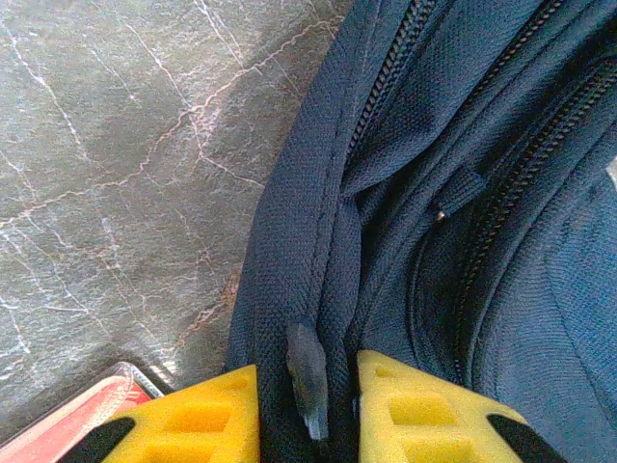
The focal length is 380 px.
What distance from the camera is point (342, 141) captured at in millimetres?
91

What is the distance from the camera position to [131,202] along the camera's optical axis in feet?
0.348

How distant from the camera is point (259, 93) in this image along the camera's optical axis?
0.112 m

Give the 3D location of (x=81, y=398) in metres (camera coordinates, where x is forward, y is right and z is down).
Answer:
(0.114, -0.068, 0.051)

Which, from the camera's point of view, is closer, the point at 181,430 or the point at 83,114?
the point at 181,430

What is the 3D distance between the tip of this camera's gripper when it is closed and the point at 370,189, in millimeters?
54

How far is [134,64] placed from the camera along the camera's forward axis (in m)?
0.098

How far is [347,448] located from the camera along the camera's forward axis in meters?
0.079

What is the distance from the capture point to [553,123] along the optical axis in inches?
4.97

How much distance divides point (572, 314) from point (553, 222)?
0.213 feet

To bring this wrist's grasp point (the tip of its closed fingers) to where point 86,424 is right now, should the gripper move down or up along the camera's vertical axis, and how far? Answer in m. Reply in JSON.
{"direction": "down", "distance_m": 0.025}

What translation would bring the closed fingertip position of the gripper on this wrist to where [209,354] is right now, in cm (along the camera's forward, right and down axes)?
(3.4, -3.3, 0.7)

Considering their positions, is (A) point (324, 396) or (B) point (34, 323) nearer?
(A) point (324, 396)

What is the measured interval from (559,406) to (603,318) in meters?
0.045

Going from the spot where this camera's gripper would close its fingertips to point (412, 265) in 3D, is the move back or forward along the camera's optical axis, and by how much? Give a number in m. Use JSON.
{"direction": "forward", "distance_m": 0.032}

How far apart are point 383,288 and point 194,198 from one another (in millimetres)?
63

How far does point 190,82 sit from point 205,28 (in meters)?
0.015

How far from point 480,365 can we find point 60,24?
0.164 meters

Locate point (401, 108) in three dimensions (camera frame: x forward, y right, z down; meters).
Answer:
(0.107, 0.028, -0.035)

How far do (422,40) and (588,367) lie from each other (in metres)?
0.169

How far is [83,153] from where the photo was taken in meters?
0.099

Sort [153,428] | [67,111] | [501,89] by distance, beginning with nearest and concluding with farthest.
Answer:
[153,428]
[67,111]
[501,89]

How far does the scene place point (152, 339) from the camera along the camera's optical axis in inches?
4.67

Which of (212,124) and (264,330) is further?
(212,124)

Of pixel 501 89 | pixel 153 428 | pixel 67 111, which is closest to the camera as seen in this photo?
pixel 153 428

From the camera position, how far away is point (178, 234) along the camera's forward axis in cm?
11.4

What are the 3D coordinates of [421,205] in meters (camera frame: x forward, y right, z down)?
(0.113, 0.035, -0.008)
